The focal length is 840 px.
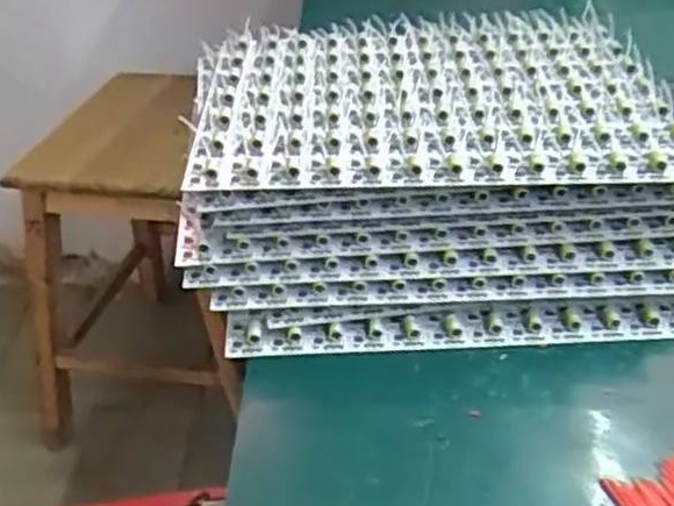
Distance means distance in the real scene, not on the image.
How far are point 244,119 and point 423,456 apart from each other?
0.25m

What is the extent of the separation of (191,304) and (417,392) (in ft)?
3.98

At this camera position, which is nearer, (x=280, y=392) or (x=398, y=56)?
(x=280, y=392)

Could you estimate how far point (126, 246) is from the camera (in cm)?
164.2

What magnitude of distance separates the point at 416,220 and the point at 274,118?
117 mm

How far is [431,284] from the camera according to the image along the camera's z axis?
0.48 meters

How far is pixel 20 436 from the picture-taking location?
4.465 ft

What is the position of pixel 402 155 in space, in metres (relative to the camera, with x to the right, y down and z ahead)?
(0.038, -0.055, 0.494)

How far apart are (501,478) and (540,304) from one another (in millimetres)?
128

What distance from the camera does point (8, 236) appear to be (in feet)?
5.74

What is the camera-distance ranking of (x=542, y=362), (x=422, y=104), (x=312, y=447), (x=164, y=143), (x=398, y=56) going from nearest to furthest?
(x=312, y=447) < (x=542, y=362) < (x=422, y=104) < (x=398, y=56) < (x=164, y=143)

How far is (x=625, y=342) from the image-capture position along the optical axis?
47.1cm

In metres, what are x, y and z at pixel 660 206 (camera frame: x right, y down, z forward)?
(0.186, -0.026, 0.487)

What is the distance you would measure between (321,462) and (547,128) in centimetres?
24.7

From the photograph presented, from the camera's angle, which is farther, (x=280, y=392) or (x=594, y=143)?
(x=594, y=143)

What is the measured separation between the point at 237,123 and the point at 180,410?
94.9 centimetres

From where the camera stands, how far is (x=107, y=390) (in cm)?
143.0

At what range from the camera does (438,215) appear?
0.48 metres

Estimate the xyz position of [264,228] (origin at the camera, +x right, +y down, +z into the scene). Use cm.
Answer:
(-4.1, -1.3, 48.1)

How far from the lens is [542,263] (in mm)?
481

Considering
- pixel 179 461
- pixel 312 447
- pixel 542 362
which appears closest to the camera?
pixel 312 447

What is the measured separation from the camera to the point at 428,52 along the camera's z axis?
0.62 m
